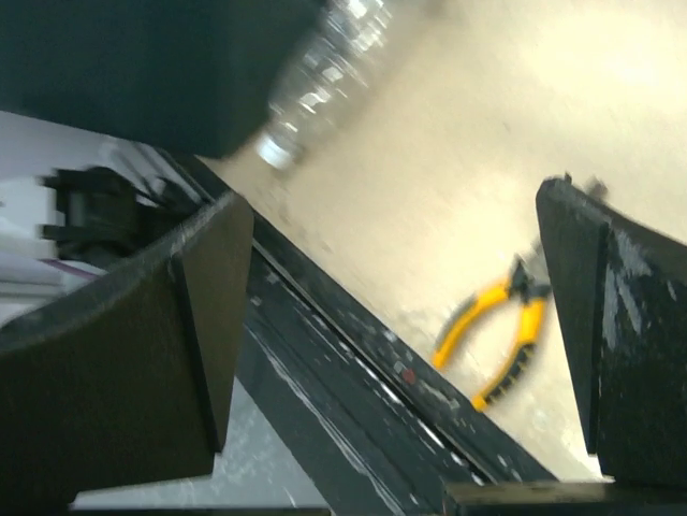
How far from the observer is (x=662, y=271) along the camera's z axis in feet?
0.23

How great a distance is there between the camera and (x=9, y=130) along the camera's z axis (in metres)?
0.61

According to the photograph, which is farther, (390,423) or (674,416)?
(390,423)

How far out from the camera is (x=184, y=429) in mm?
102

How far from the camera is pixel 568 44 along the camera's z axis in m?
0.39

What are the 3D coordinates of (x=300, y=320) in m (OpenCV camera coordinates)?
(-0.043, 0.063, 0.472)

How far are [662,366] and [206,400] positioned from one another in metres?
0.09

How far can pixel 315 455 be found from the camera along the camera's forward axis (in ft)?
1.31

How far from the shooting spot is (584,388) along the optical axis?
0.331 ft

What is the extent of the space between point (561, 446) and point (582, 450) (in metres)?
0.01

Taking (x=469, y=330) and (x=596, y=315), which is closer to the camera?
(x=596, y=315)

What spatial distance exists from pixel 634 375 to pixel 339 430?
34.4cm

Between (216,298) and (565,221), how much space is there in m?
0.09

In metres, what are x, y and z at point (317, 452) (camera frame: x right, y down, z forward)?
(-0.022, 0.166, 0.400)

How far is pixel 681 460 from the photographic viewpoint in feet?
0.23

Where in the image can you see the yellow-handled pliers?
[530,319]

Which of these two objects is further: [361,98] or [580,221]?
[361,98]

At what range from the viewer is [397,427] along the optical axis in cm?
36.4
